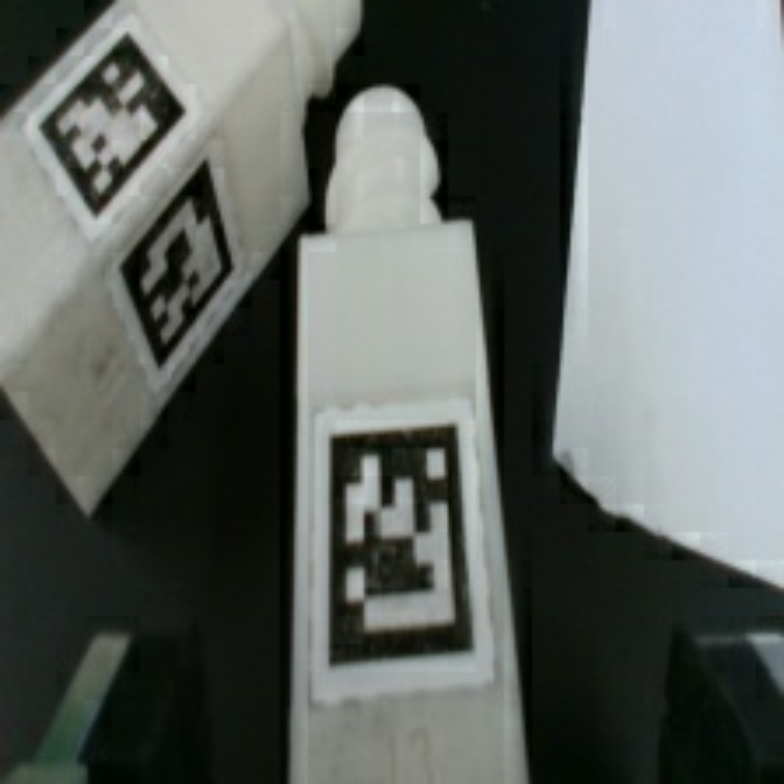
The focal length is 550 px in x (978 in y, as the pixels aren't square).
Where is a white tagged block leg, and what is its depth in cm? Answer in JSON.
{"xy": [407, 666], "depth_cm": 7.5}
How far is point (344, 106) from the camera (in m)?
0.148
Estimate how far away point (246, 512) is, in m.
0.114
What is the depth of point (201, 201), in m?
0.110
